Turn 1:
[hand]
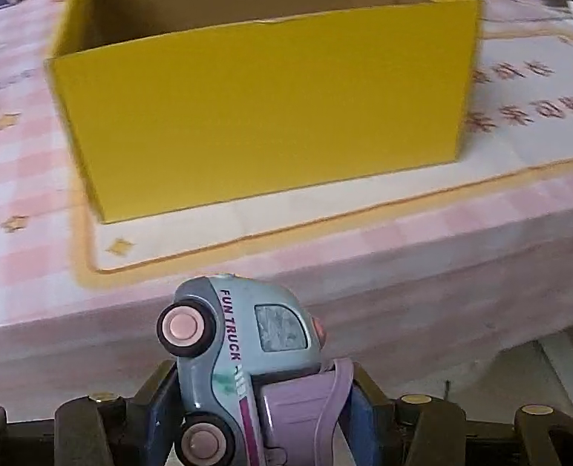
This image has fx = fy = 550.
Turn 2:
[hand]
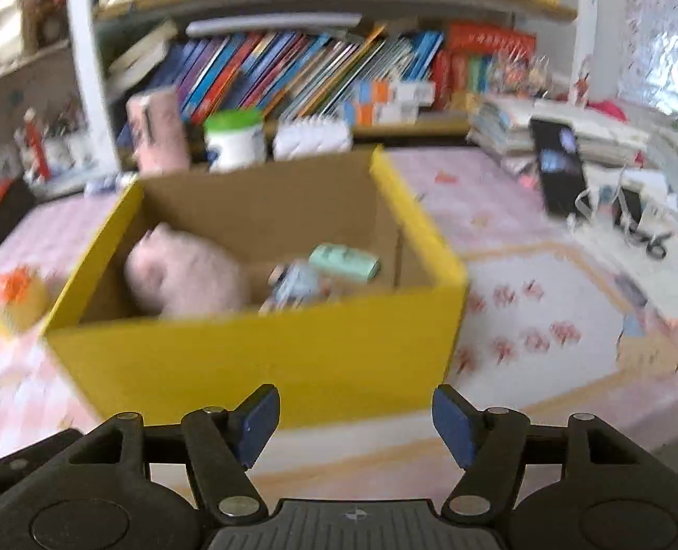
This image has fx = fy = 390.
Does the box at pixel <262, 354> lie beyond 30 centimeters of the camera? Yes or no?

No.

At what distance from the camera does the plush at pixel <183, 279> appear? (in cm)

28.2 centimeters.

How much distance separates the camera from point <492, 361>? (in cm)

30.9 centimeters.

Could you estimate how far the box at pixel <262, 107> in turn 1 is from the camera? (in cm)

30.9 centimeters.

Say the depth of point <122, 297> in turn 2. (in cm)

29.1 centimeters.

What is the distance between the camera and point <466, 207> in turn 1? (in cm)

34.6 centimeters.

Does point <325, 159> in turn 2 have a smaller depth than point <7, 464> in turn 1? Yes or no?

No.

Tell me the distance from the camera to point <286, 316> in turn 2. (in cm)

19.1 centimeters.

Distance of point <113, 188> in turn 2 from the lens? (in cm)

61.4 centimeters.

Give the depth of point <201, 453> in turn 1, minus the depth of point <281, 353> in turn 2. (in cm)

-9.3 centimeters.

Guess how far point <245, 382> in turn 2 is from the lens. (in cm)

21.7 centimeters.

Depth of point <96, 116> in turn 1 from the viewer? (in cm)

28.7 centimeters.

